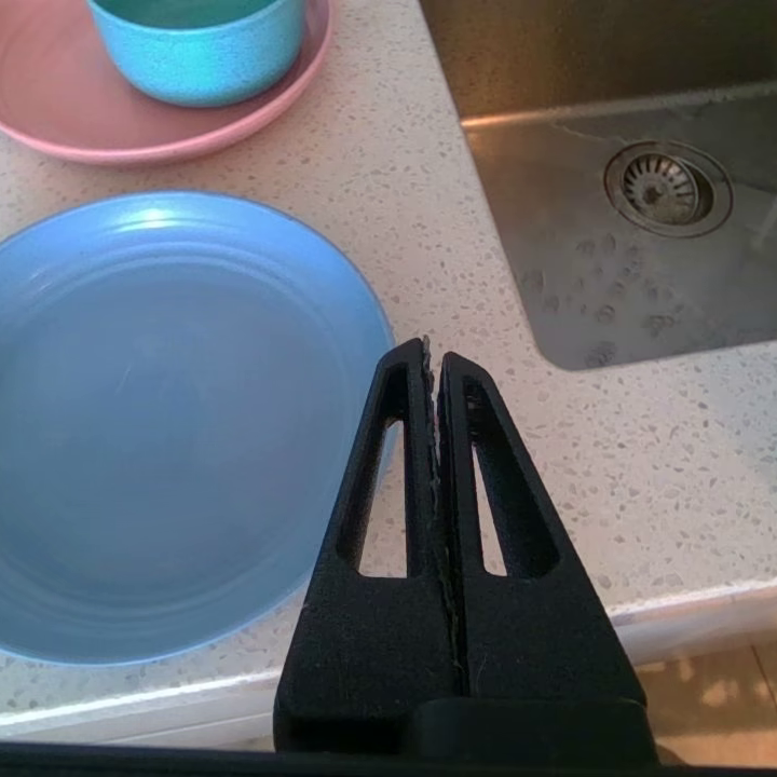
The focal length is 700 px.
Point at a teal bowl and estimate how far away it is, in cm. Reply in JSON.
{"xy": [195, 44], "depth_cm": 33.3}
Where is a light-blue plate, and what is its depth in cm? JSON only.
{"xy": [128, 421], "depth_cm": 29.5}
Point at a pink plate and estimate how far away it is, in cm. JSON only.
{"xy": [43, 85], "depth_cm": 38.7}
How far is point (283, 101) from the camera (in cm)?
35.6
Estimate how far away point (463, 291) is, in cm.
33.0
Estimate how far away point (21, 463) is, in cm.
28.6
